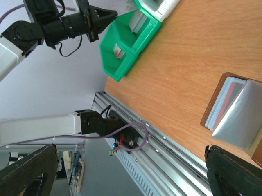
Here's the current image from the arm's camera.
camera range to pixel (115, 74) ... 21.8 inches.
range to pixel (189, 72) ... 13.6 inches.
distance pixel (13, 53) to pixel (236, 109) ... 17.4 inches.
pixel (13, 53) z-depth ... 14.0 inches.
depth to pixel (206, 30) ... 12.9 inches.
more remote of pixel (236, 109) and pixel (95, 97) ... Pixel (95, 97).
